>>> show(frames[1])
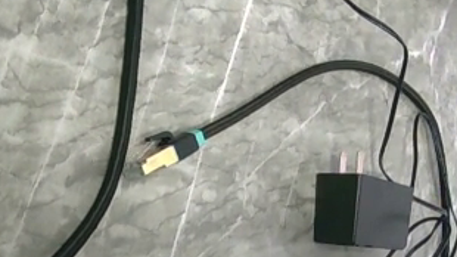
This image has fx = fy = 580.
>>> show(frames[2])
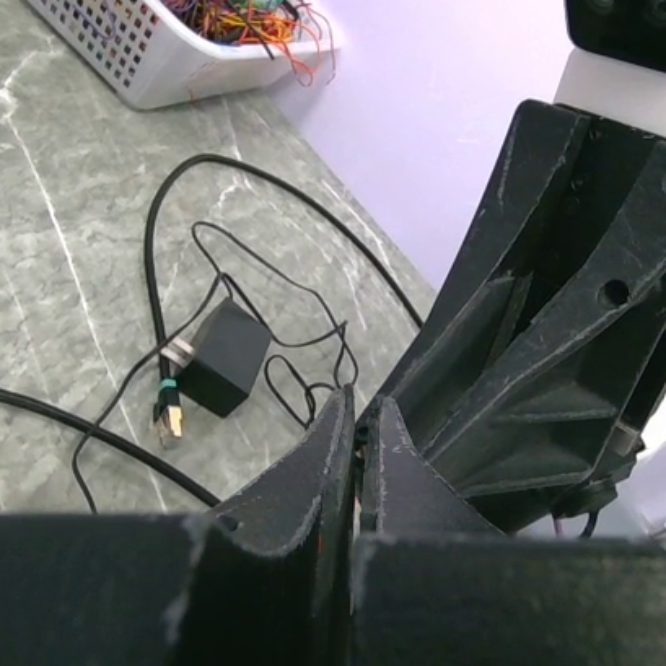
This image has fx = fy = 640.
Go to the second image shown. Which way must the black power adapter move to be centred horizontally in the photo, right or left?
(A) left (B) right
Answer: B
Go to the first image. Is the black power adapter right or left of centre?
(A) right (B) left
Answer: A
